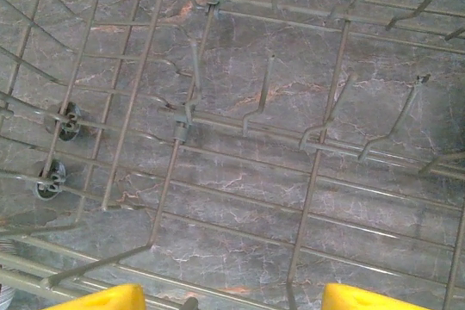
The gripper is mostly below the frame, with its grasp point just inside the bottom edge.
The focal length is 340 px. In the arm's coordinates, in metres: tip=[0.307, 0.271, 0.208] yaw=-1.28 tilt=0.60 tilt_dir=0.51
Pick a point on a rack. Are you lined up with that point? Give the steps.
Rack: pixel (184, 126)
Going straight down, the gripper lands at: (264, 244)
Gap right in the picture ≈ -0.069 m
Gap up in the picture ≈ 0.103 m
Picture right, in the arm's axes = (cos(yaw), sin(yaw)) = (cos(-1.28), sin(-1.28)) = (0.287, -0.958)
Picture up, in the arm's axes = (-sin(yaw), cos(yaw)) = (0.958, 0.287)
Move = gap right × picture right + gap up × picture up = -0.069 × (0.287, -0.958) + 0.103 × (0.958, 0.287) = (0.079, 0.096) m
New position = tip + move = (0.307, 0.271) + (0.079, 0.096) = (0.386, 0.367) m
Distance to move = √(0.079² + 0.096²) = 0.124 m
Lined up (within 0.02 m)? 0.124 ≥ 0.02, so no
